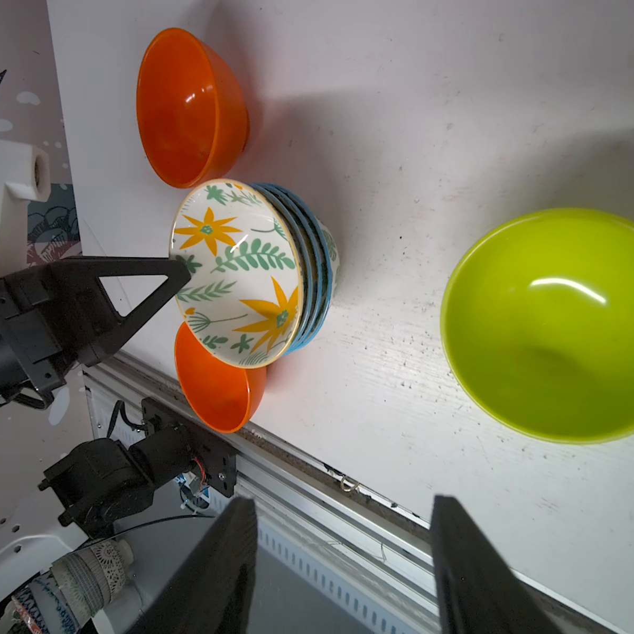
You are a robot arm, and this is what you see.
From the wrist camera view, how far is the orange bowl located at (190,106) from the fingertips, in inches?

approx. 13.9 in

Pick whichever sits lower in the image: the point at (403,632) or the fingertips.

the point at (403,632)

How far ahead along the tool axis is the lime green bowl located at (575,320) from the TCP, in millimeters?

approx. 124 mm

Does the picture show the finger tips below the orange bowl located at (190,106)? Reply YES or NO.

YES

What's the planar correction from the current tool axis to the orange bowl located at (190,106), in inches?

left: 5.6 in and up: 4.0 in

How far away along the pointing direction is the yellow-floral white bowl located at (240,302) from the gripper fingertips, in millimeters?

approx. 195 mm

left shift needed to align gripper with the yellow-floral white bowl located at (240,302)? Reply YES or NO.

YES

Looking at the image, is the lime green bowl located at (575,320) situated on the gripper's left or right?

right

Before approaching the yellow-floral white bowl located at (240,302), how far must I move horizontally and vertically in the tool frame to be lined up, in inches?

left: 3.2 in and down: 1.2 in

